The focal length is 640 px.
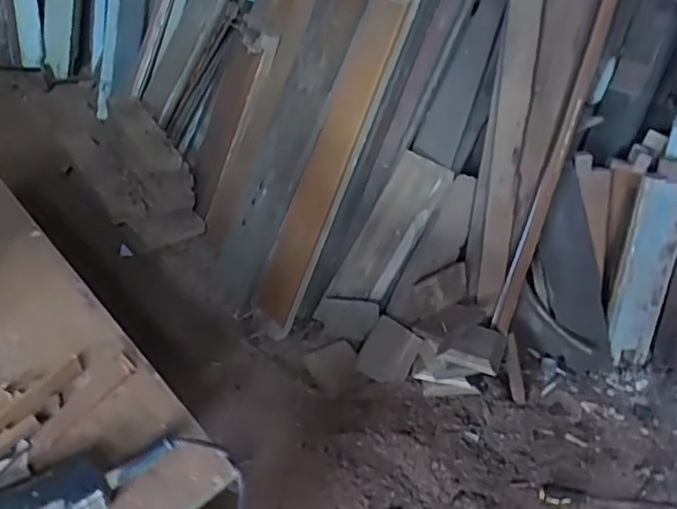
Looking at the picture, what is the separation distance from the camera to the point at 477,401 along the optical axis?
1.594 metres

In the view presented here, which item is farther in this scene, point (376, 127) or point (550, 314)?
point (550, 314)

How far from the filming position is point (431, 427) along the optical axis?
4.981ft

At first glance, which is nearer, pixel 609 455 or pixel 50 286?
pixel 50 286

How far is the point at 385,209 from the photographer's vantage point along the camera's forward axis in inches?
61.63

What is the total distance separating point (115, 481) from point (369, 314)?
42.28 inches

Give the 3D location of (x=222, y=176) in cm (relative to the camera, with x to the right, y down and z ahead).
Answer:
(-31.9, -21.4, 175.9)

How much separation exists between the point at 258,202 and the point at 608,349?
102.0 cm

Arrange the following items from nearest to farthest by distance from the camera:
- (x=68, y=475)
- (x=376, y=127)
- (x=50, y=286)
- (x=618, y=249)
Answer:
(x=68, y=475) → (x=50, y=286) → (x=376, y=127) → (x=618, y=249)

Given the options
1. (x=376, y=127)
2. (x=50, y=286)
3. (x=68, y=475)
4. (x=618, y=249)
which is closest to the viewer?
(x=68, y=475)

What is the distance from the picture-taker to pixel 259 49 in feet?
5.288

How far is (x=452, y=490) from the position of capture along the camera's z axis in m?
1.420

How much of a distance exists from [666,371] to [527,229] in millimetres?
568

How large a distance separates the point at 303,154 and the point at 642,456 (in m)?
1.111

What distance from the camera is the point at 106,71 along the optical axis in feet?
7.731

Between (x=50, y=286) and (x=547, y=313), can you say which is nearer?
(x=50, y=286)

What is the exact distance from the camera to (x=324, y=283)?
163.4 centimetres

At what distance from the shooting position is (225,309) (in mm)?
1629

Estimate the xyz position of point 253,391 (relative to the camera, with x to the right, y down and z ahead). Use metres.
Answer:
(-0.202, 0.326, 1.529)

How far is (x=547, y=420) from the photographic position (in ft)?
5.220

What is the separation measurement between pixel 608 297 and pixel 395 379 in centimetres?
60.0

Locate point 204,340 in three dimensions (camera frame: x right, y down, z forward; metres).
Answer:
(-0.330, 0.213, 1.577)

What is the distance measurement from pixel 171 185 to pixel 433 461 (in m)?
1.003
